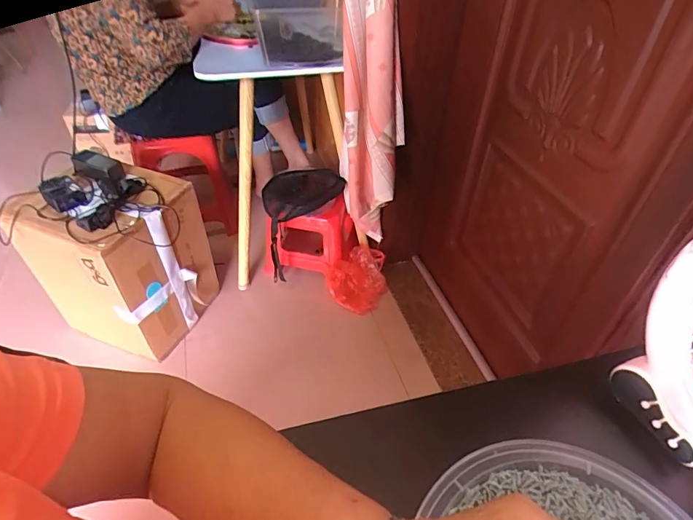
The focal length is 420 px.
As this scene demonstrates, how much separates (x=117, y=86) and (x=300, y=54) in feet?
1.866

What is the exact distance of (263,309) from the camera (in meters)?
1.469

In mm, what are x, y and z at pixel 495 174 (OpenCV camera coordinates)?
(412, -236, 1157)

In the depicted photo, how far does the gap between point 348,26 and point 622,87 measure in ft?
2.184

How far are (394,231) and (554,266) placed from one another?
2.405ft

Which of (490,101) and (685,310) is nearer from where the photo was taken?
(685,310)

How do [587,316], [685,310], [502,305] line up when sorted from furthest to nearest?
[502,305]
[587,316]
[685,310]

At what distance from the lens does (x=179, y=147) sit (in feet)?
4.634

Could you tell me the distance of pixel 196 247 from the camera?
1.303 metres

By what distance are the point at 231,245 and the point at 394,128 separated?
2.754ft

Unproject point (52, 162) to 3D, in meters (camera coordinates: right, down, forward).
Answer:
(-0.795, -0.262, 1.168)

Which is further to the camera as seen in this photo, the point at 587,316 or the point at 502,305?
the point at 502,305

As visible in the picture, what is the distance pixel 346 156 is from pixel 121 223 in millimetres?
613

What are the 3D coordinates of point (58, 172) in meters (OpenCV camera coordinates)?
(-0.767, -0.231, 1.150)

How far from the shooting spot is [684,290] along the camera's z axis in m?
0.332

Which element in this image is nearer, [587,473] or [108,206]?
[587,473]

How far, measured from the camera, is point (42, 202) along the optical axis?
3.485 ft

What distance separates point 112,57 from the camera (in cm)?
124.5

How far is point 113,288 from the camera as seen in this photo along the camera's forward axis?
3.484 feet

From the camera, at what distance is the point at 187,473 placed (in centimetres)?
29.6

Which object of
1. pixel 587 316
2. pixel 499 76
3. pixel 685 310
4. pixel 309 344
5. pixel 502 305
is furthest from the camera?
pixel 309 344

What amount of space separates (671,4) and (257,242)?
1.749 m

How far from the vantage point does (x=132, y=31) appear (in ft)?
3.895
